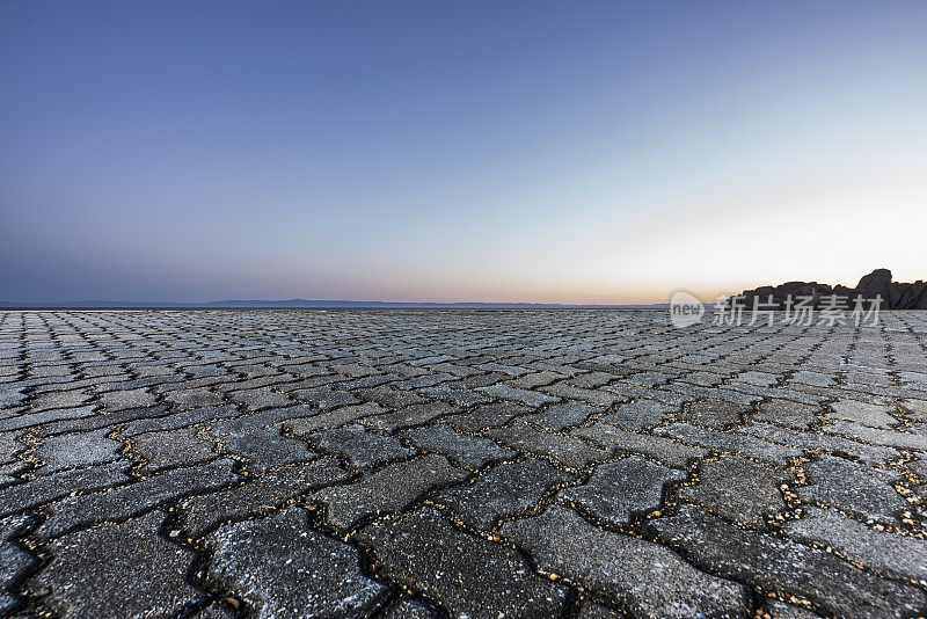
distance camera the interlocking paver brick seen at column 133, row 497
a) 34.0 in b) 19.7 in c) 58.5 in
b) 19.7 in
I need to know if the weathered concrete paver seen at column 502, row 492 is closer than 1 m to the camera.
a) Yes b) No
a) Yes
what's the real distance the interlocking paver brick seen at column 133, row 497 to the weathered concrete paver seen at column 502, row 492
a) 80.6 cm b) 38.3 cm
b) 38.3 cm
